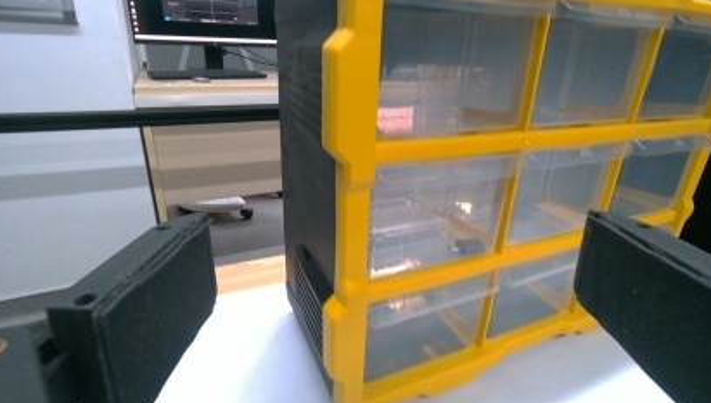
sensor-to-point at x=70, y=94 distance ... 1.070 m
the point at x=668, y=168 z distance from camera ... 0.363 m
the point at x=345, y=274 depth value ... 0.226 m
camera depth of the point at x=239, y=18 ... 1.545 m
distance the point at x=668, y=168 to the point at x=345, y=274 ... 0.349 m
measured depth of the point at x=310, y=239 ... 0.280 m
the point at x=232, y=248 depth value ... 1.697 m
